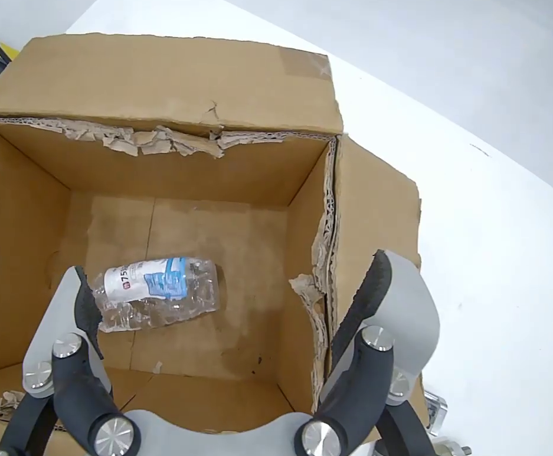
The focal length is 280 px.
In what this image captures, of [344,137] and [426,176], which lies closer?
[344,137]

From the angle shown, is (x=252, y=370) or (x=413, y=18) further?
(x=413, y=18)

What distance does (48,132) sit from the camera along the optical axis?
0.218 meters

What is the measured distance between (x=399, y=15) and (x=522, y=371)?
1549 millimetres

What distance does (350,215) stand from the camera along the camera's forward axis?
0.231m

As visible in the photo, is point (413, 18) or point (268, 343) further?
point (413, 18)

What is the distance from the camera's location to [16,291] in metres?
0.249

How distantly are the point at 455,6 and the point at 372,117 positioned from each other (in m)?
1.523

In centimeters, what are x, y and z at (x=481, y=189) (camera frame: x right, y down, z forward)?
(28.2, -5.3, 43.2)

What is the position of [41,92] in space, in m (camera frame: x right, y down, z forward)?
(-0.200, -0.117, 0.216)

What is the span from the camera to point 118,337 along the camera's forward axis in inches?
12.23

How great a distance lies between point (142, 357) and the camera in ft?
1.019

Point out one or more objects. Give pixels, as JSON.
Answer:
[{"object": "bottle", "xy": [160, 292]}]

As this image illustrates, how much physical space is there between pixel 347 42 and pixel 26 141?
4.623 ft

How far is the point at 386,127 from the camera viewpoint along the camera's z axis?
43.7 centimetres

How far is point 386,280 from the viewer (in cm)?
9.3

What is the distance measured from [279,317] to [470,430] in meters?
0.273

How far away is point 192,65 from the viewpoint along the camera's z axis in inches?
9.83
